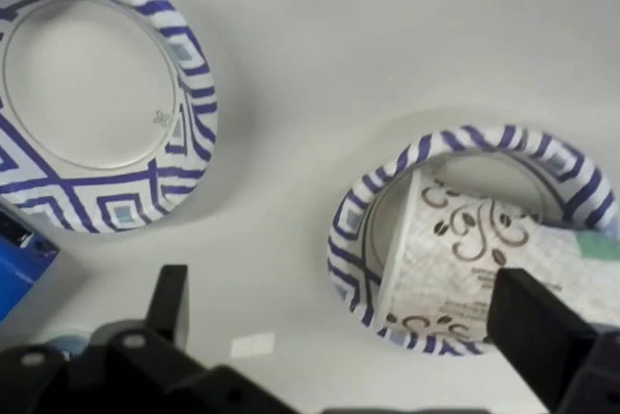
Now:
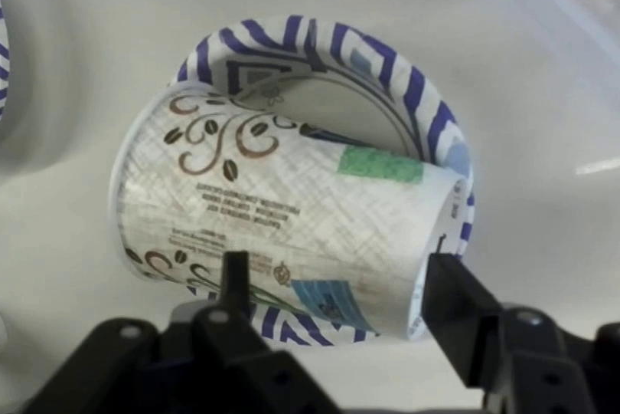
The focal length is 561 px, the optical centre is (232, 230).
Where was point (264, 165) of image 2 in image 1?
[525, 252]
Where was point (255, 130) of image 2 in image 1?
[503, 222]
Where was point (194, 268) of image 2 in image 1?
[452, 327]
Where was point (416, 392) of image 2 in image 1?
[508, 372]
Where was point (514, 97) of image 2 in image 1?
out of view
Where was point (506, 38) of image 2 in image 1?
out of view
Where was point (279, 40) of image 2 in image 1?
[495, 144]
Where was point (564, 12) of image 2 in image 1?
out of view
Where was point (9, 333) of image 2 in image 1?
hidden
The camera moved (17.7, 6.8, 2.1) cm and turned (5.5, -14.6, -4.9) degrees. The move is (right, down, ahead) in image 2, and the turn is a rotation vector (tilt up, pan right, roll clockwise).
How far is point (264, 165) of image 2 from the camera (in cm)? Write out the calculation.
Same point in image 1: (525, 252)
Lens distortion: small
With the camera's turn undone = (525, 252) rotated by (-5.5, 14.6, 4.9) degrees = (739, 354)
Disparity in x = 739 − 264 = 475 px
Pixels from centre = 739 − 232 = 507 px
Depth = (focal length × move right − pixels from centre × move ahead) / disparity = (561 × 17.7 − 507 × 2.1) / 475 = (9929.7 − 1064.7) / 475 = 8865 / 475 = 18.7 cm
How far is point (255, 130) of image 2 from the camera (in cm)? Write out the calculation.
Same point in image 1: (503, 222)
Lens distortion: small
With the camera's turn undone = (503, 222) rotated by (-5.5, 14.6, 4.9) degrees = (709, 314)
Disparity in x = 709 − 255 = 454 px
Pixels from centre = 709 − 232 = 477 px
Depth = (focal length × move right − pixels from centre × move ahead) / disparity = (561 × 17.7 − 477 × 2.1) / 454 = (9929.7 − 1001.7) / 454 = 8928 / 454 = 19.7 cm
